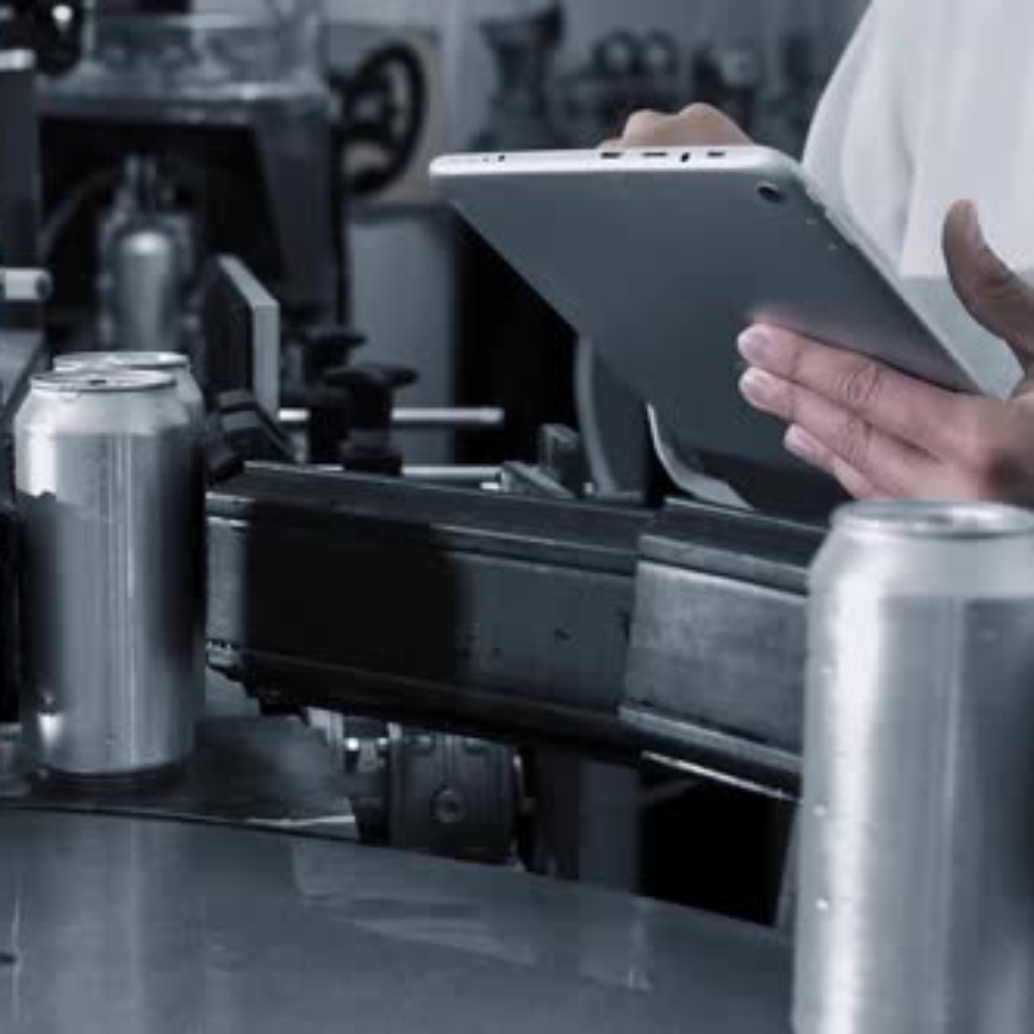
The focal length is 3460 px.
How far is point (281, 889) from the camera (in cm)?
114.6
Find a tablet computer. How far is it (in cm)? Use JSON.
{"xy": [696, 278], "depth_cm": 121.1}
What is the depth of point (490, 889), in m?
1.159
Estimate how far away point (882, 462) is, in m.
1.217
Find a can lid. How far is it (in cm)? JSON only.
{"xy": [935, 518], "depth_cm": 96.1}
